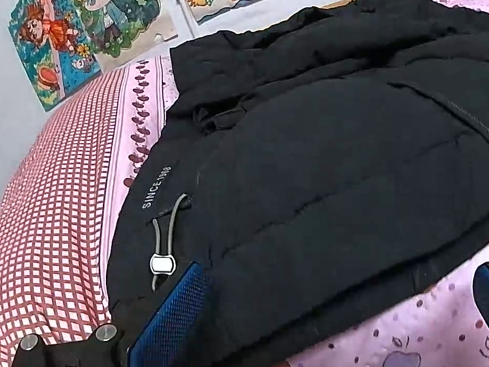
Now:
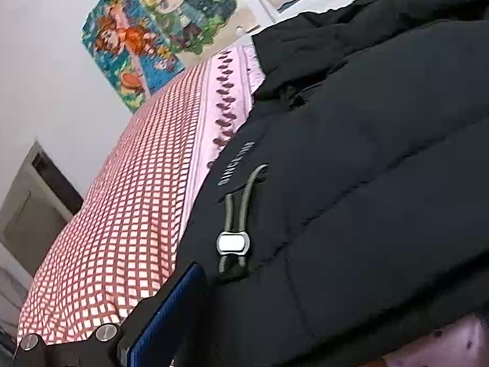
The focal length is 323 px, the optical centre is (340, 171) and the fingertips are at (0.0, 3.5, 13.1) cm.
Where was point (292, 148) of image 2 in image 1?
[212, 180]
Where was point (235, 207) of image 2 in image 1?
[162, 232]
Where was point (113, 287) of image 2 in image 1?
[41, 298]
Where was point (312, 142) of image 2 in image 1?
[229, 177]
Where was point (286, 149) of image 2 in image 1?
[206, 182]
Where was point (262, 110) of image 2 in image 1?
[175, 131]
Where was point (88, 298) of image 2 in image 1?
[18, 309]
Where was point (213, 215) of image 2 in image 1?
[142, 237]
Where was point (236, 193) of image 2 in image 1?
[161, 218]
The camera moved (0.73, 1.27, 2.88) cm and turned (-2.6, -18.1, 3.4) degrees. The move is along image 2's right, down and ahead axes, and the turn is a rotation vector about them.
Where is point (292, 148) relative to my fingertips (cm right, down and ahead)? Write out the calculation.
Same point in image 1: (212, 180)
Lens distortion: too large to triangulate
Depth ≈ 14.8 cm
Right of the camera = (x − centre x) × depth / focal length = (292 − 340) × 14.8 / 323 = -2.2 cm
Down from the camera = (y − centre y) × depth / focal length = (148 − 171) × 14.8 / 323 = -1.1 cm
From the fingertips = (right, down, depth) − fingertips = (-2.2, -1.1, 14.8) − (0.0, 3.5, 13.1) = (-2.2, -4.6, 1.7) cm
Between the fingers? no
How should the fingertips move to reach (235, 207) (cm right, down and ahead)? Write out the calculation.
Same point in image 1: (162, 232)
Lens distortion: too large to triangulate
Depth ≈ 13.8 cm
Right of the camera ≈ -4.7 cm
Down from the camera ≈ 1.6 cm
From the fingertips = (right, down, depth) − fingertips = (-4.7, 1.6, 13.8) − (0.0, 3.5, 13.1) = (-4.7, -1.9, 0.7) cm
Between the fingers? maybe
